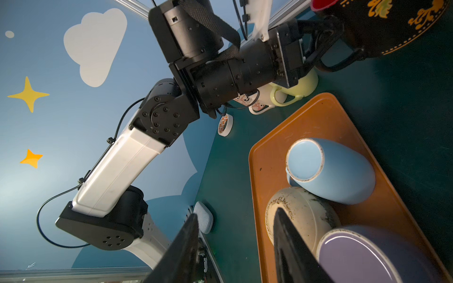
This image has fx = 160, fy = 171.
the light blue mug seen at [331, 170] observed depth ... 19 cm
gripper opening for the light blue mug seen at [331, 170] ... 7 cm
